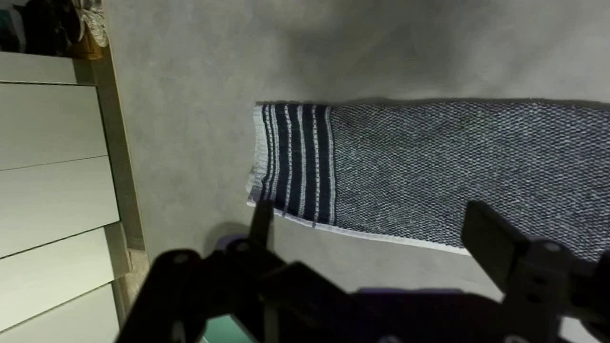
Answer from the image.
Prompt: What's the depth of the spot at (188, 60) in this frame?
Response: 518 millimetres.

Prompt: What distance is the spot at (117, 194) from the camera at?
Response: 1857 millimetres.

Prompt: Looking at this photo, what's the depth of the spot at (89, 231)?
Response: 1722 millimetres.

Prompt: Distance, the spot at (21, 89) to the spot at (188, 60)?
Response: 1412 millimetres.

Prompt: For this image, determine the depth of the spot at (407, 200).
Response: 390 millimetres.

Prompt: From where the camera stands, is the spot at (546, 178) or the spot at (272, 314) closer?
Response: The spot at (272, 314).

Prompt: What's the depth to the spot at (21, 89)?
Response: 1474 millimetres.

